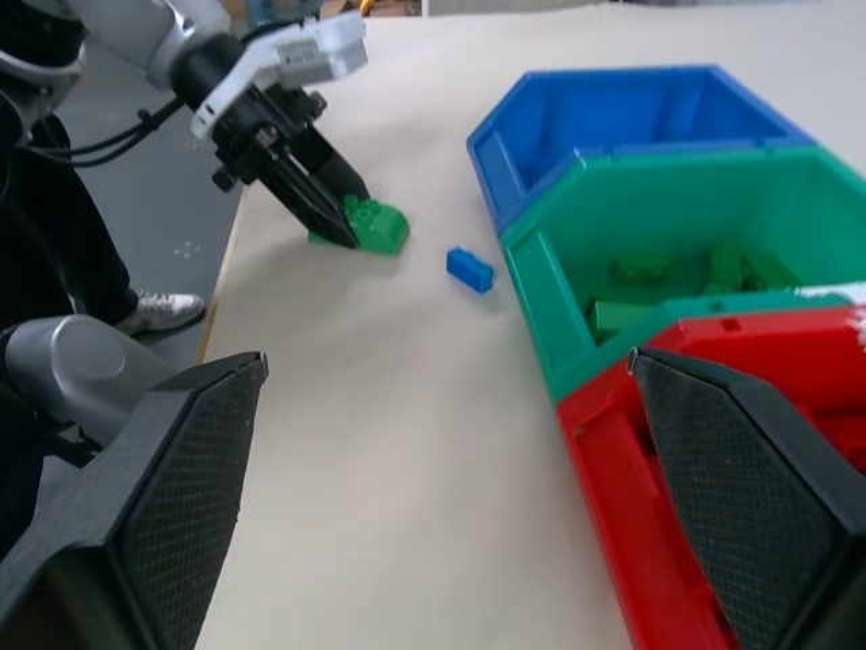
Any idea how wide the green block at (366,225) is? I need it in centimeters.
Approximately 4.0 centimetres.
Estimate the distance that separates the blue block at (470,268) and the green block at (366,225). I need it in centimeters.
Approximately 7.6 centimetres.
What's the depth to the blue block at (470,268)? I need it in centimeters.
Approximately 31.8 centimetres.
Report the depth value at the green block at (366,225). I need it in centimeters.
Approximately 34.4 centimetres.
